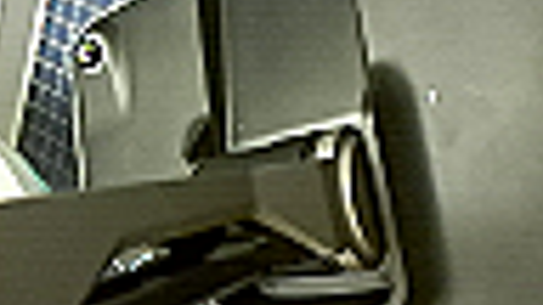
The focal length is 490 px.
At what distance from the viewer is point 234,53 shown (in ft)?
2.01

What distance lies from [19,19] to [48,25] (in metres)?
0.06

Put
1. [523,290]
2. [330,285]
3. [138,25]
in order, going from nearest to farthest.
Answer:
1. [523,290]
2. [330,285]
3. [138,25]

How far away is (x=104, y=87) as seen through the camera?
66.8 centimetres

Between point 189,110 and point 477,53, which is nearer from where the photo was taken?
point 477,53

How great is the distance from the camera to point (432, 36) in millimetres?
446

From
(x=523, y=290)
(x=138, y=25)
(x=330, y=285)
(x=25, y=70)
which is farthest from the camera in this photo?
(x=25, y=70)

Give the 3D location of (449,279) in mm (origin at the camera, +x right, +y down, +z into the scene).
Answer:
(157, 112, 429)

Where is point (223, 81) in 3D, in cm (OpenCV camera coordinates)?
(-5.8, -8.6, 60.6)

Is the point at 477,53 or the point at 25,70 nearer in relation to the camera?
the point at 477,53

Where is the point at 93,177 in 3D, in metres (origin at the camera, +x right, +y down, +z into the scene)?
(-0.239, 0.035, 0.665)

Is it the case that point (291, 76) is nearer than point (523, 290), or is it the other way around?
point (523, 290)

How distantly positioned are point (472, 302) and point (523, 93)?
0.18 metres

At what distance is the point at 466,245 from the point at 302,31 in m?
0.29

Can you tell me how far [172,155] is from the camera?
0.60 meters

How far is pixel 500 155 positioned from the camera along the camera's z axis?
1.337 ft

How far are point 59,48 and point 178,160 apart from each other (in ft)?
2.12

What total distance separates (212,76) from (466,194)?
32.3 centimetres

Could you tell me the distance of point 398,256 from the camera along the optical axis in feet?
1.43

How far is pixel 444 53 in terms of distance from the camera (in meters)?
0.44

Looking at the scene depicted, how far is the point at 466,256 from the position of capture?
1.382ft

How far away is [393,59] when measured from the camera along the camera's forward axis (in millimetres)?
464

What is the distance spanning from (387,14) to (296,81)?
0.14 meters
